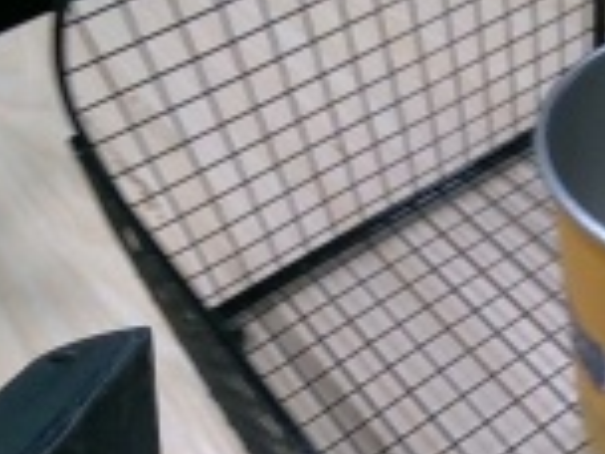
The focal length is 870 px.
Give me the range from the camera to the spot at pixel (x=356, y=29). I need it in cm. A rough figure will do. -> About 46cm.
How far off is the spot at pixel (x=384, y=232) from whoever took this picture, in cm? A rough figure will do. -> About 35cm.
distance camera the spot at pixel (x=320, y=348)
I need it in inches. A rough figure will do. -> About 12in.
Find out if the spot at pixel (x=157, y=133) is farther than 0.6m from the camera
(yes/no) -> No.
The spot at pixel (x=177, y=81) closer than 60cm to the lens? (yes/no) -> Yes.
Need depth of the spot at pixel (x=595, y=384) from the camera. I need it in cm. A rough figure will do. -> About 22cm.
